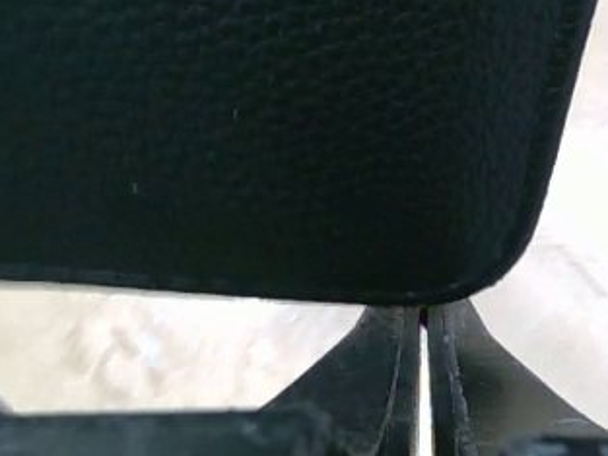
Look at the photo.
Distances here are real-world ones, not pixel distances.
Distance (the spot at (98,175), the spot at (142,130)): 0.8 cm
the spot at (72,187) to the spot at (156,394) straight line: 32.0 cm
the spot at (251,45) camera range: 8.7 cm
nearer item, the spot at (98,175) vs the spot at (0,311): the spot at (98,175)
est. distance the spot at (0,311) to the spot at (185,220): 36.0 cm
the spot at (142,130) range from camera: 9.3 cm
